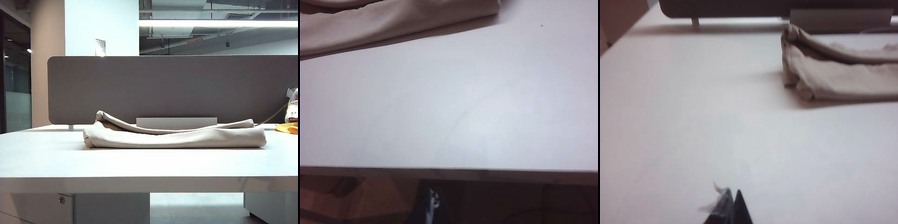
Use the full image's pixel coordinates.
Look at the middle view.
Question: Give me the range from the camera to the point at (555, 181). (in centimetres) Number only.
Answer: 15.8

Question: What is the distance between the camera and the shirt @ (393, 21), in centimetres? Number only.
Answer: 32.0

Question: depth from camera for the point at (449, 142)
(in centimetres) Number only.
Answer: 19.1

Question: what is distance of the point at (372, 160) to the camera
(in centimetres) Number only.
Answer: 20.4

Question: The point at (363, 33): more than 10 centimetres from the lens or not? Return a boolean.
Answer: true

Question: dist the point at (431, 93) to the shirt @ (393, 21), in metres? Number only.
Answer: 0.157

